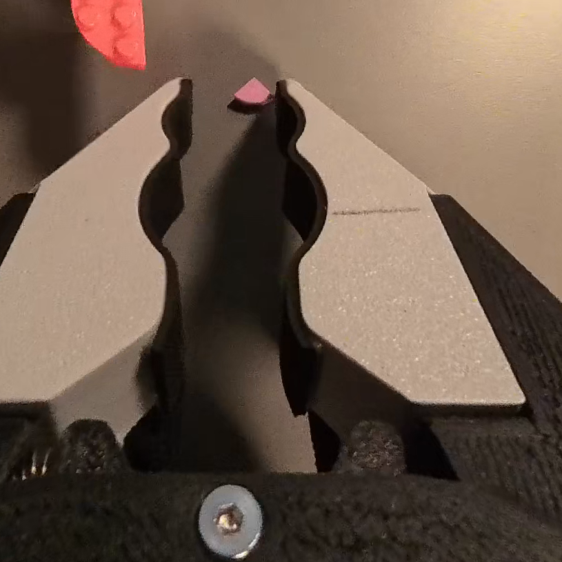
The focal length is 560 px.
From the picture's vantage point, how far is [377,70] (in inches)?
5.89

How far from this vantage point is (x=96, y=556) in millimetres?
55

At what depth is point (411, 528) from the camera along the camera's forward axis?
0.191 feet

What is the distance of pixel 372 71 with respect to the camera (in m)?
0.15

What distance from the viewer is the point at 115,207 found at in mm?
91

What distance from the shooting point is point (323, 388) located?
0.08 meters

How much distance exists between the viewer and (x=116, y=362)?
0.235 feet

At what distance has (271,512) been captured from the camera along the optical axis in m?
0.06
